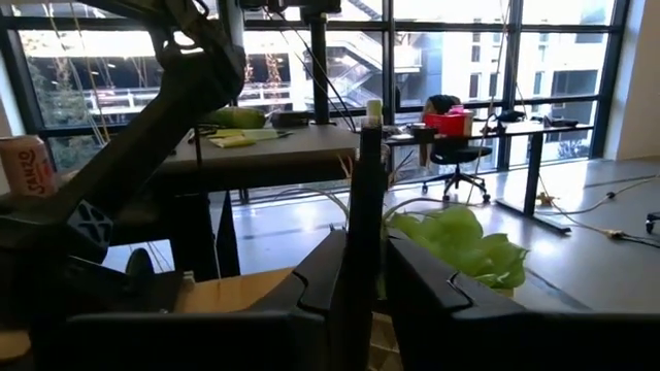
<question>what depth is the spot at pixel 385,348 at
(in centimetres) No need to be exact.</question>
<answer>19</answer>
<question>Say the depth of the thin dark pen at 363,206. (in centimetres) No need to be exact.</question>
<answer>10</answer>
<question>How far from the camera would you say the spot at pixel 483,127 is (centimetres)? No need to be exact.</question>
<answer>225</answer>
<question>In this picture, how far from the camera is the spot at pixel 52,232 (centimetres)? No need to be exact.</question>
<answer>25</answer>
<question>how far away is the spot at pixel 117,68 from the camera in this shot
(in centimetres) No need to be exact.</question>
<answer>279</answer>
